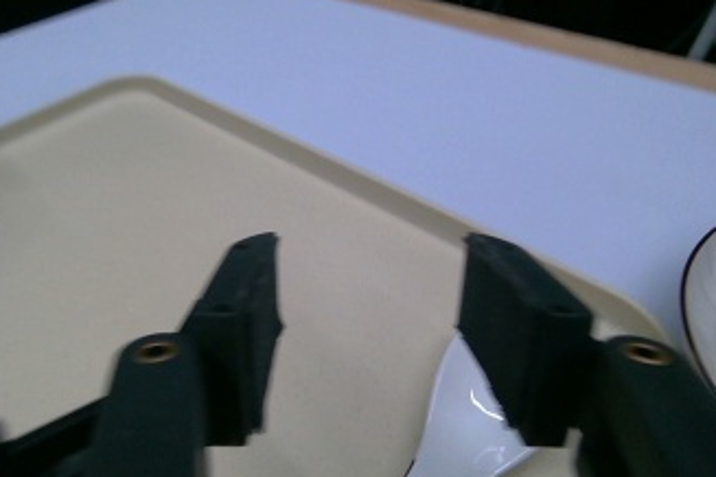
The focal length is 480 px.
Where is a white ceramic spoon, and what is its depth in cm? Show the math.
Pixel: (471, 447)
Edge pixels: (425, 427), (517, 462)
Size in the image = √((517 − 425)² + (462 − 427)²) = 98 px
Real size ≈ 3.1 cm
Depth = focal length × real size / size in the image = 480 × 3.1 / 98 = 15.2 cm
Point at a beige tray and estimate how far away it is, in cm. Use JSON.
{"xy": [51, 235], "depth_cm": 24.5}
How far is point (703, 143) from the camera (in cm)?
27.7
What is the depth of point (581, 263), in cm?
21.8
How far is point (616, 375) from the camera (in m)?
0.065
